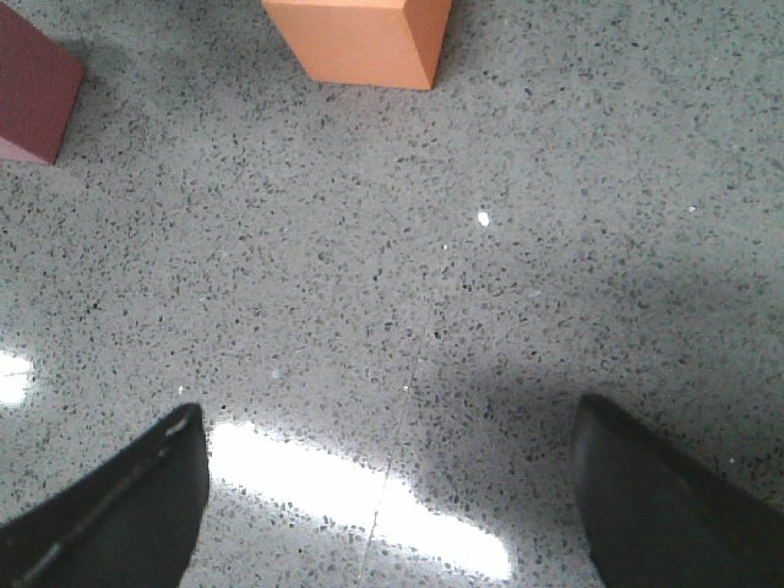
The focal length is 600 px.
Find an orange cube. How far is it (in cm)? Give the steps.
Pixel: (347, 42)
Endpoints: (289, 44), (441, 44)
Size in the image = 441 - 289 = 152 px
True size ~ 7.0 cm
Depth = focal length * true size / size in the image = 600 * 7.0 / 152 = 27.6 cm
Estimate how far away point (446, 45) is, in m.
0.293
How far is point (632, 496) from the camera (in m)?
0.092
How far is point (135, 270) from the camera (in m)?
0.303
